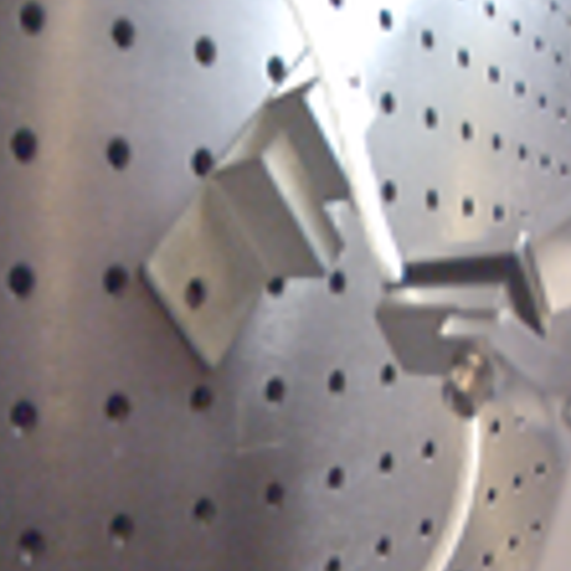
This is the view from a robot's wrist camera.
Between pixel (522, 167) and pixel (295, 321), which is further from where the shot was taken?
pixel (522, 167)
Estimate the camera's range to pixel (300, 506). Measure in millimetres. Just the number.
172
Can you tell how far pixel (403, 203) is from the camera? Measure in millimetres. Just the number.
199
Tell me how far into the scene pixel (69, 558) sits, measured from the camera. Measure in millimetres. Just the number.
128
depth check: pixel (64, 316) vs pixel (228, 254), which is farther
pixel (228, 254)
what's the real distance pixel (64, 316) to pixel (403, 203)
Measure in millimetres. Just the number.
126
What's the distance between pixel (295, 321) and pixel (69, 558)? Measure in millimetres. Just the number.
86
